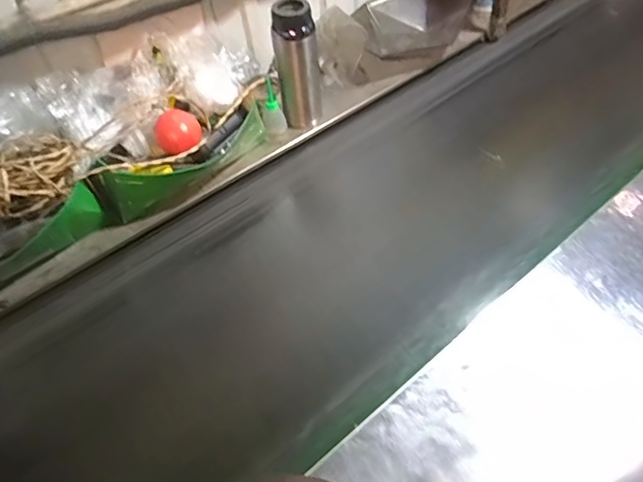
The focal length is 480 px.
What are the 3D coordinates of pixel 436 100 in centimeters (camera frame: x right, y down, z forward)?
(27.3, -33.3, 115.0)

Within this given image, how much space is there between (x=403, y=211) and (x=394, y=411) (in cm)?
57.5

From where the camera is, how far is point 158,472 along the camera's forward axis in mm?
598

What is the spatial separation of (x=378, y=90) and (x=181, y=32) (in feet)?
1.425

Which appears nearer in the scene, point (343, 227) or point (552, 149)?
point (343, 227)

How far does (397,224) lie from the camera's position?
1.081m

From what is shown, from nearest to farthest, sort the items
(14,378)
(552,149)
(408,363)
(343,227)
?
(14,378) < (408,363) < (343,227) < (552,149)

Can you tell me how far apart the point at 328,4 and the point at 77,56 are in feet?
1.823

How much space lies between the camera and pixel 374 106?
1087 millimetres

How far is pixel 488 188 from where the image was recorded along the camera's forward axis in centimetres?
118.8

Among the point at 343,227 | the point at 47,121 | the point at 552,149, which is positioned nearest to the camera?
the point at 47,121

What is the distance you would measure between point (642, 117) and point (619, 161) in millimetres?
121

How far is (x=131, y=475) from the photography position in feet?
1.909

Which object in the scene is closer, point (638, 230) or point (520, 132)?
point (638, 230)

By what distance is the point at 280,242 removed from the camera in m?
0.930

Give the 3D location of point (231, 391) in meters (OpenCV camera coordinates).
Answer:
(-0.130, 0.216, 0.699)

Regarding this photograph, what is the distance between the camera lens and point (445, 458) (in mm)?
574

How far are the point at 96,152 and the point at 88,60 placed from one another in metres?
0.170

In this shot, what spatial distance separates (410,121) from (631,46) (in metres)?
0.572

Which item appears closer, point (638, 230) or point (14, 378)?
point (14, 378)

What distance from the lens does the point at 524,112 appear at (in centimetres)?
119.3

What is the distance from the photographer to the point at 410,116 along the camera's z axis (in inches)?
44.46

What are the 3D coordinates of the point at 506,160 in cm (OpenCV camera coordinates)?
(44.7, -19.6, 117.1)
